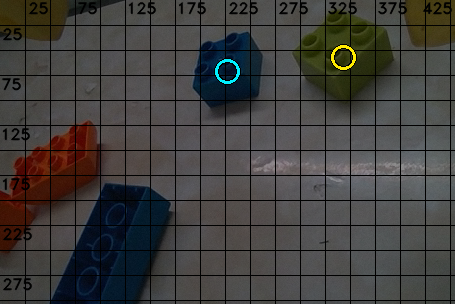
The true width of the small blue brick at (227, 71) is 4.1 cm.
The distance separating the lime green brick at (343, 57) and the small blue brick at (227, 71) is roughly 6.3 cm.
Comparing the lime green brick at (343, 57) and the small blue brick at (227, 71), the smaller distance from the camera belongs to the lime green brick.
